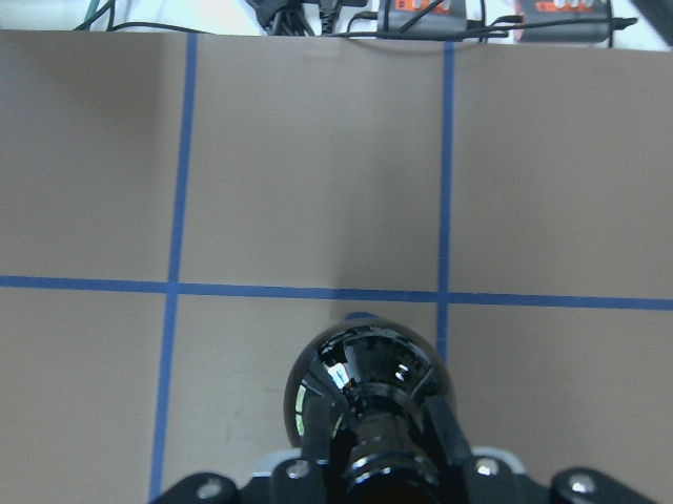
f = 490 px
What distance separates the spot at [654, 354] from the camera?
43 centimetres
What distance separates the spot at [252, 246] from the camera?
44 centimetres
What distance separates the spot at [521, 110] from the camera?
46 centimetres
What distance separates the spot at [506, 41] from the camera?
50 centimetres
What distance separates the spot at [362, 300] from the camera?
44 centimetres
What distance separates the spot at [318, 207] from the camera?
44 centimetres
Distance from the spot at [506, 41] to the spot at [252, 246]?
33 centimetres
